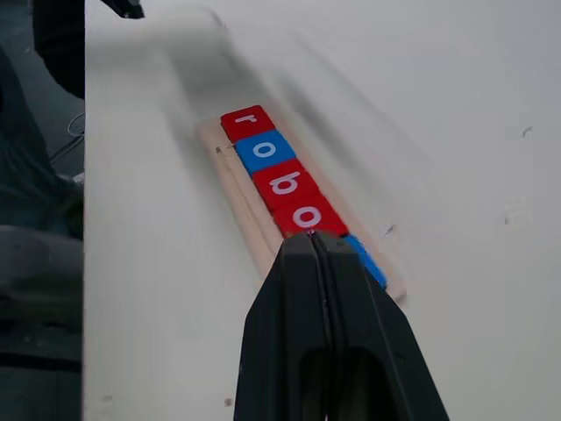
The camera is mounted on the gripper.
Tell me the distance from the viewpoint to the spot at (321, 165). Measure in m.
0.234 metres.
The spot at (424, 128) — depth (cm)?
25.2 centimetres.
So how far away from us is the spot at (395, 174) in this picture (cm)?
22.7 centimetres.
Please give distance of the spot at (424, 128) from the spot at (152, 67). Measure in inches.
9.7 inches.
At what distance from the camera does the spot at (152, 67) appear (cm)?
32.0 centimetres.
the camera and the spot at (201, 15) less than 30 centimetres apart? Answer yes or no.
No.
